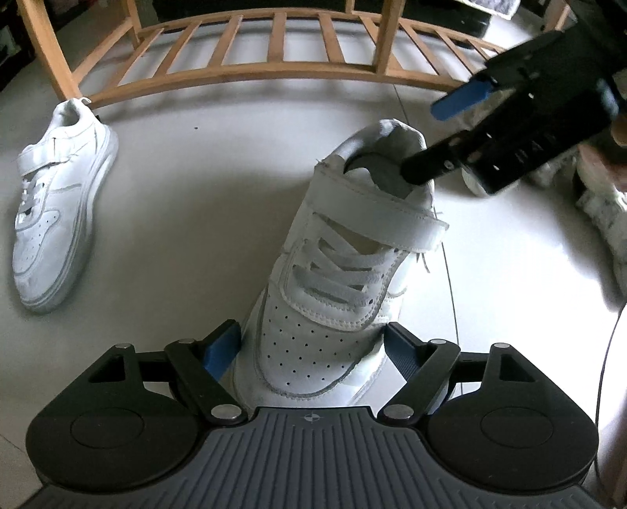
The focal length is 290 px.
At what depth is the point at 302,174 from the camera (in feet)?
0.930

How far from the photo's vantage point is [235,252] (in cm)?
24.9

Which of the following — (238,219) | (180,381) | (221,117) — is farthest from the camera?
(221,117)

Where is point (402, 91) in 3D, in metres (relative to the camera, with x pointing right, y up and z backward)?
(0.125, 0.231, -0.350)

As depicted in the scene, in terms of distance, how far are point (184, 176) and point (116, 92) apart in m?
0.152

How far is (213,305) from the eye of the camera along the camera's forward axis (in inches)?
9.05

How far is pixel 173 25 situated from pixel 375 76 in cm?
37.7

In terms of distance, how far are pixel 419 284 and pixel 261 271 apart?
0.444 feet

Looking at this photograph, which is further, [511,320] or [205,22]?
[205,22]

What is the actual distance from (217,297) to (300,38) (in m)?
0.450

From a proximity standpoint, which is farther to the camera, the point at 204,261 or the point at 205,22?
the point at 205,22

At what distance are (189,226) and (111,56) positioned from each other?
1.545ft

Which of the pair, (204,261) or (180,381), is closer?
(180,381)

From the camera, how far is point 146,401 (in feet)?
0.197

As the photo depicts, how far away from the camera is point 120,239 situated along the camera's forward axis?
252mm

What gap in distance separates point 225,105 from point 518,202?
37.6 cm

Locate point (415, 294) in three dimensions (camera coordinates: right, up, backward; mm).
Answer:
(88, -30, -242)

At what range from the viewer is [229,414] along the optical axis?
0.061 meters

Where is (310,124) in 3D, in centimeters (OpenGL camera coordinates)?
(-0.1, 15.2, -31.2)

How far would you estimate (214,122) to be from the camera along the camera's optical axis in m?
0.312

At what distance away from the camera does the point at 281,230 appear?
25.8 cm

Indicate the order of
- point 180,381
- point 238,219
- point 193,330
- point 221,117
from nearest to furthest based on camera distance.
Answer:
point 180,381, point 193,330, point 238,219, point 221,117

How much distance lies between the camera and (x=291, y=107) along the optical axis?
324 mm
